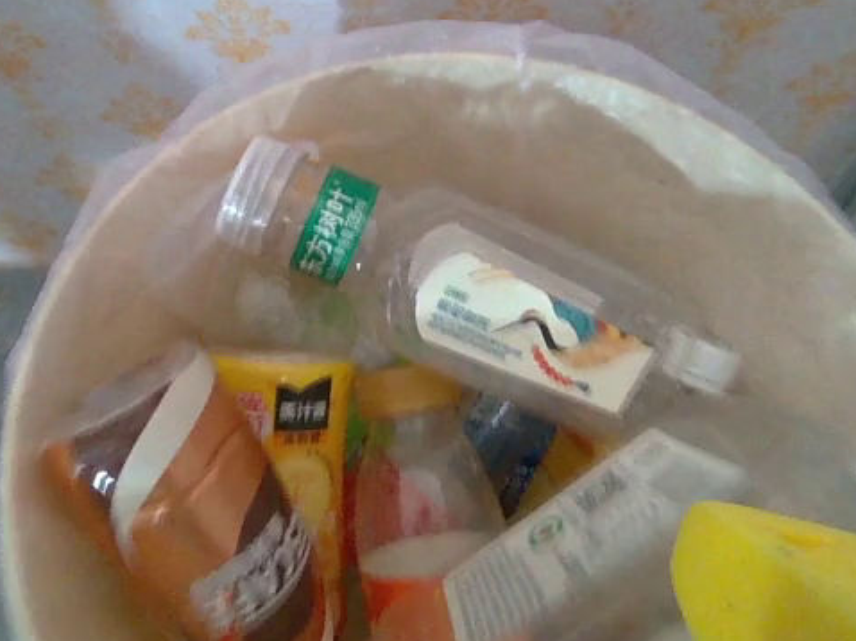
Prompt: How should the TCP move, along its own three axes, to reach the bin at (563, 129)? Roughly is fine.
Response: 9 cm to the right, 0 cm up and 20 cm forward.

